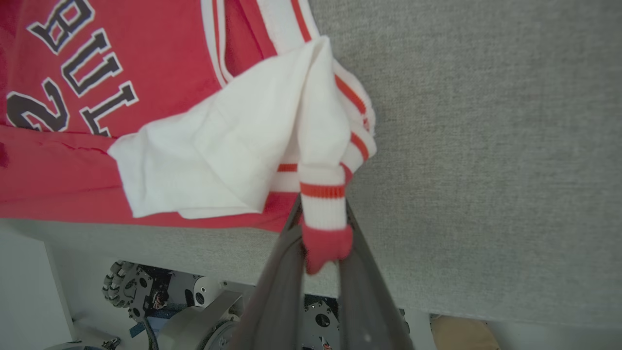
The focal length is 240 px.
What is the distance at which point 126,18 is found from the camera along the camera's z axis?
0.125 m

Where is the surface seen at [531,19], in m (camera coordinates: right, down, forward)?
(0.087, -0.062, 0.089)

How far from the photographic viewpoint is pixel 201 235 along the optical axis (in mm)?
168

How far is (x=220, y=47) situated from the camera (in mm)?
112

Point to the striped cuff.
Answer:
(322, 214)

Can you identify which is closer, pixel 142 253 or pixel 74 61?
pixel 74 61

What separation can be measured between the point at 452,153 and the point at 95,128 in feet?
0.693

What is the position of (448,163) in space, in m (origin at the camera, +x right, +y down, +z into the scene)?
(0.064, -0.005, 0.110)

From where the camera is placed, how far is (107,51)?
0.134 meters

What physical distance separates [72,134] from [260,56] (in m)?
0.150

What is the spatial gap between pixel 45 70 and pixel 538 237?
0.311 m

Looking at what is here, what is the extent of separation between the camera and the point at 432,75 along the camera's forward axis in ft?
0.337

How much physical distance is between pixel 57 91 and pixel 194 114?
0.130 metres

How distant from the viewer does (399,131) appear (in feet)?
0.367

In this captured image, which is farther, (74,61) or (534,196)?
(74,61)

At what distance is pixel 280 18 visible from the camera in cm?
11.1

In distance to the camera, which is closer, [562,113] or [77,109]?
[562,113]

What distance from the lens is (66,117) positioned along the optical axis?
0.159 meters
